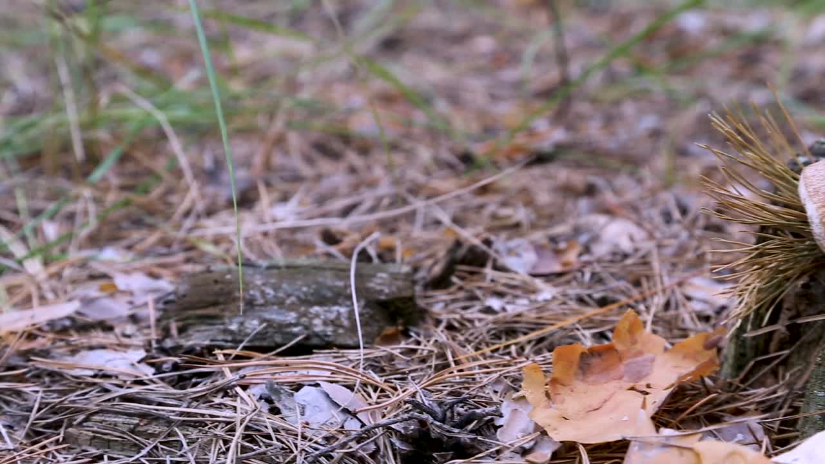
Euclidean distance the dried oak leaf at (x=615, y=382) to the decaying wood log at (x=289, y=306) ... 172 mm
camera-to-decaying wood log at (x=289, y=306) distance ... 491 mm
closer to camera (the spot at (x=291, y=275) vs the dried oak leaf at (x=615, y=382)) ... The dried oak leaf at (x=615, y=382)
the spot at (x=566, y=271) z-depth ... 564 mm
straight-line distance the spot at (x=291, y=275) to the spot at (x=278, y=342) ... 46 mm
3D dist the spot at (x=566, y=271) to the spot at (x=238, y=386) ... 218 mm
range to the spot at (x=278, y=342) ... 476 mm
